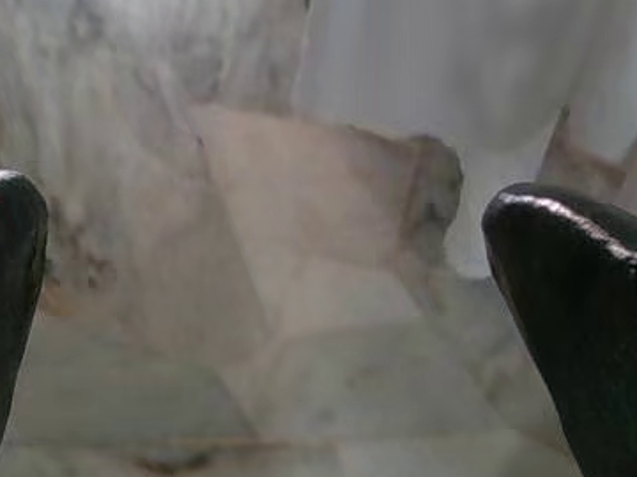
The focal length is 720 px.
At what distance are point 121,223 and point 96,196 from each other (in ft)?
0.204

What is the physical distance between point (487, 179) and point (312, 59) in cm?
25.9

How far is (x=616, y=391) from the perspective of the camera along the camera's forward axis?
80 mm

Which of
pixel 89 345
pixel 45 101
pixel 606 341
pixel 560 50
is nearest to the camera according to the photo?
pixel 606 341

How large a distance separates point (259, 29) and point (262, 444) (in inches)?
25.63

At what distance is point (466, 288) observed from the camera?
0.885 m

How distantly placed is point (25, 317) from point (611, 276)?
71 mm

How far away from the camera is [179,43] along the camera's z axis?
112.8 centimetres

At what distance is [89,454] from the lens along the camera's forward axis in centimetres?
81.1

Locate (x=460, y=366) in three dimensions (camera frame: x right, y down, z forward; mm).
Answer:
(157, 142, 845)

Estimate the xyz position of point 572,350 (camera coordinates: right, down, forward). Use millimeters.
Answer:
(29, 13, 89)

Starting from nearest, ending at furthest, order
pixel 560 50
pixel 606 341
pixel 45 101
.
pixel 606 341, pixel 560 50, pixel 45 101

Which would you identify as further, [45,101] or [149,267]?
[45,101]

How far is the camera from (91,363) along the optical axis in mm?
854

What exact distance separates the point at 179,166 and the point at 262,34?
0.929ft

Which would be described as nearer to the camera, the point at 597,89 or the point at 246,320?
the point at 597,89

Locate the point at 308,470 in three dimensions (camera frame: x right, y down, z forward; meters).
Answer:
(-0.013, 0.246, 0.794)

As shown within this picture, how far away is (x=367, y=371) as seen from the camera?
84.2cm

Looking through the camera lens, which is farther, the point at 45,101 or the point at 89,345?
the point at 45,101

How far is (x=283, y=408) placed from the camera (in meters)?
0.825

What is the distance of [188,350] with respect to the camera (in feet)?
2.812

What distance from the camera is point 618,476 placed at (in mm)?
82

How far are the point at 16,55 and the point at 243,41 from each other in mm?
385
